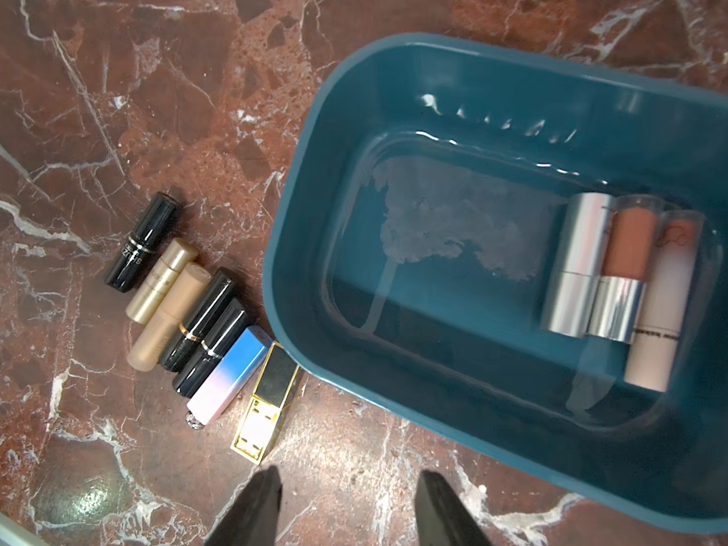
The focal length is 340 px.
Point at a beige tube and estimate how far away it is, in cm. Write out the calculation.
Pixel: (187, 289)
Edges: (134, 368), (202, 267)
Apparent span = √((202 - 134)² + (368 - 267)²) = 122 px
True span ≈ 8.7 cm
Depth = focal length · true span / apparent span = 340 · 8.7 / 122 = 24.2 cm
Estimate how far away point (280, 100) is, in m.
0.245
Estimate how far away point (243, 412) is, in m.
0.249
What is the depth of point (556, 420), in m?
0.200
